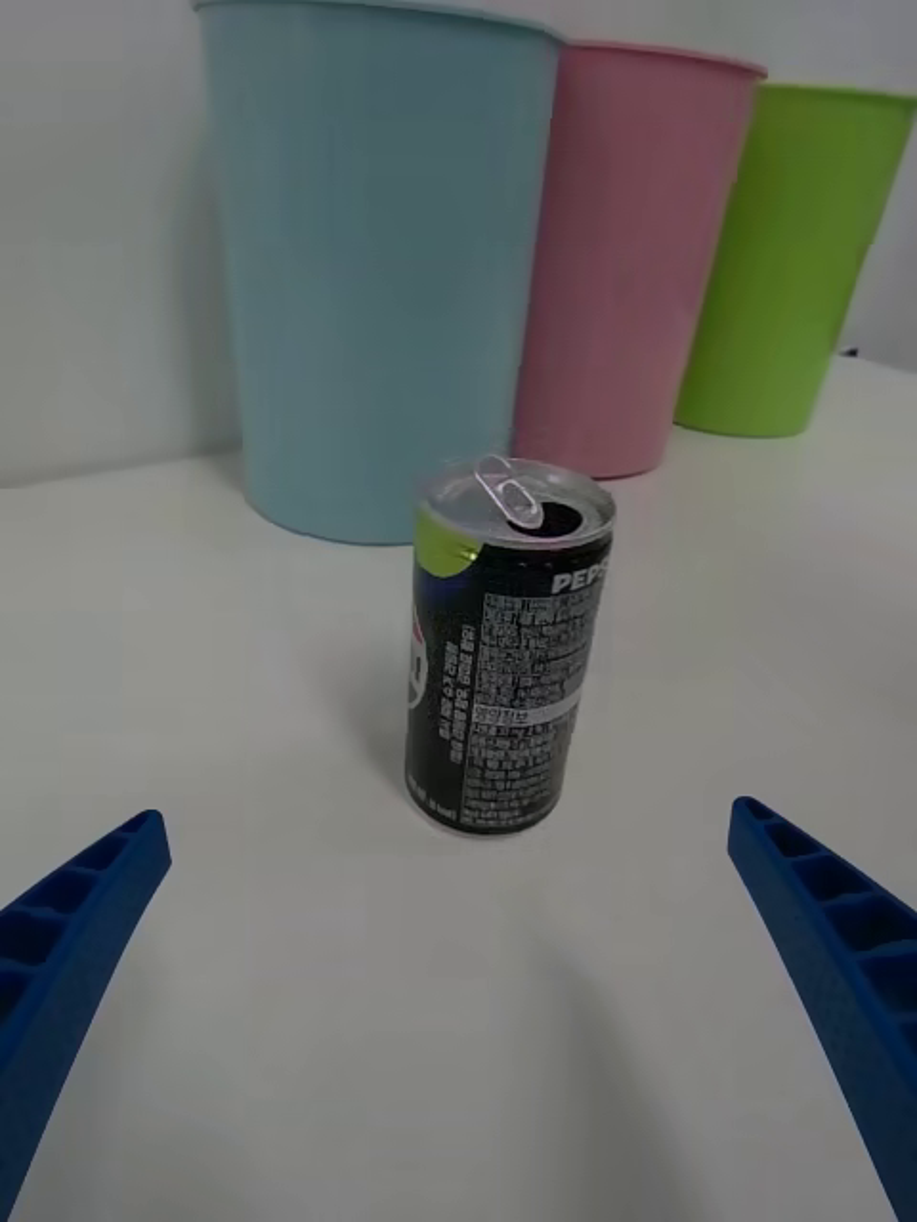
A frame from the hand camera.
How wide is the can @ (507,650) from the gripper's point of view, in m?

Roughly 0.049 m

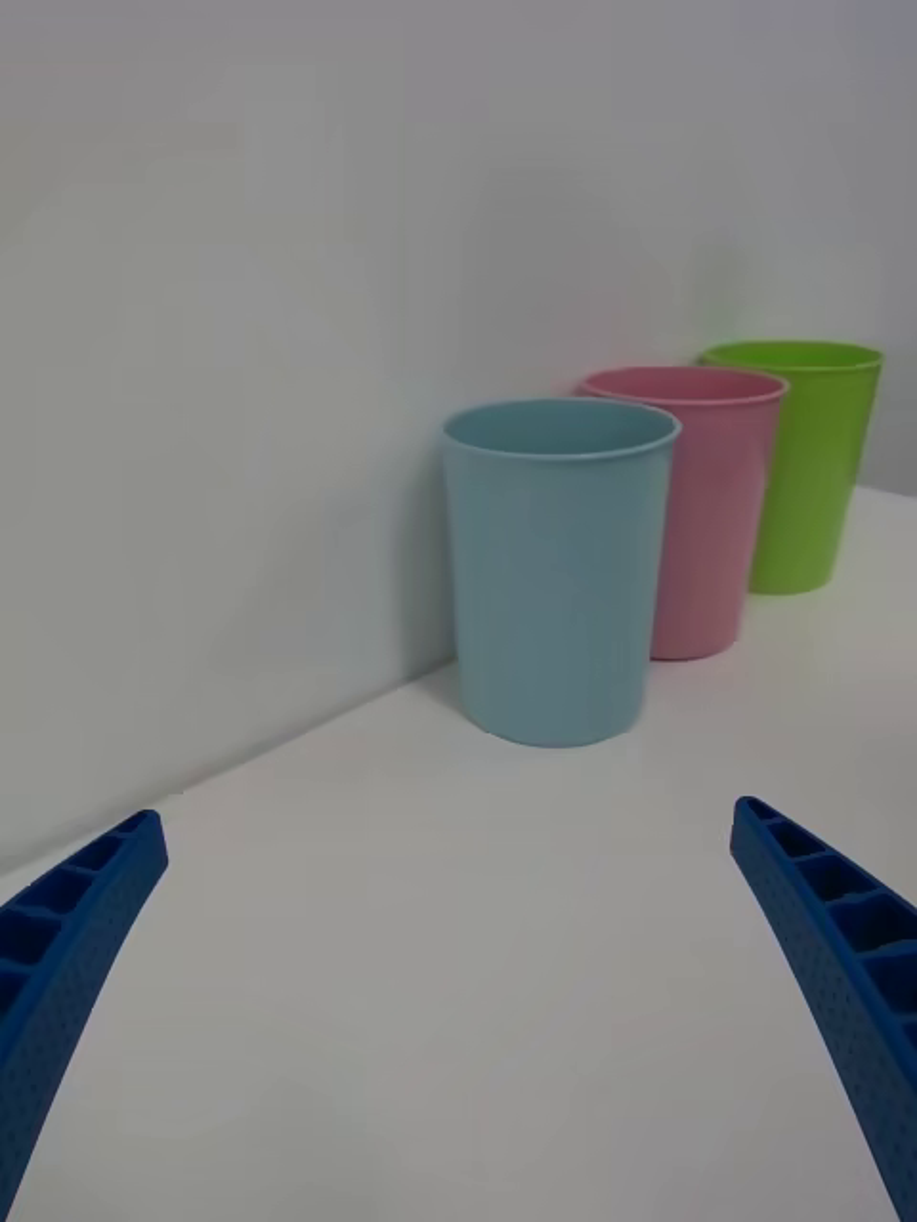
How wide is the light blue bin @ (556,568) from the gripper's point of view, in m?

Roughly 0.145 m

